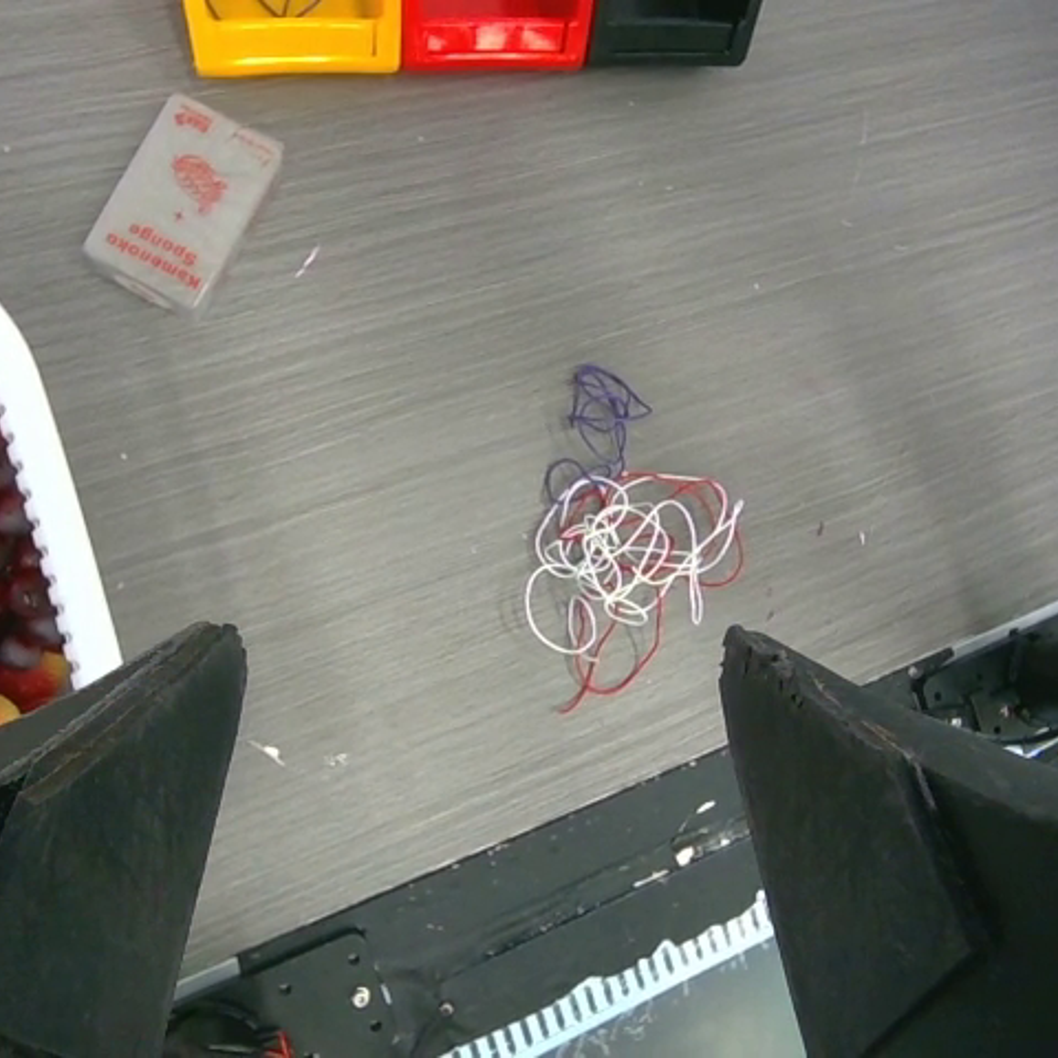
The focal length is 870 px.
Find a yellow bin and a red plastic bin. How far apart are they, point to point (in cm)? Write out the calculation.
Yellow bin: at (241, 38), depth: about 48.6 cm
Red plastic bin: at (446, 34), depth: about 51.9 cm
Gap in the image plane: about 11.6 cm
Depth gap = 51.9 - 48.6 = 3.3 cm
Total distance = sqrt(gap in the image plane^2 + depth gap^2) = sqrt(11.6^2 + 3.3^2) = 12.1 cm
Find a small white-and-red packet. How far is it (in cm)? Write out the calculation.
Position in the image: (168, 232)
Edge pixels: (134, 292), (231, 121)
Size in the image = sqrt((231 - 134)^2 + (292 - 121)^2) = 197 px
Real size: about 11.4 cm
Distance = focal length * real size / size in the image = 870 * 11.4 / 197 = 50.3 cm
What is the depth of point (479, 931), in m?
0.516
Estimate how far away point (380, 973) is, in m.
0.499
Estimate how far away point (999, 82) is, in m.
0.689
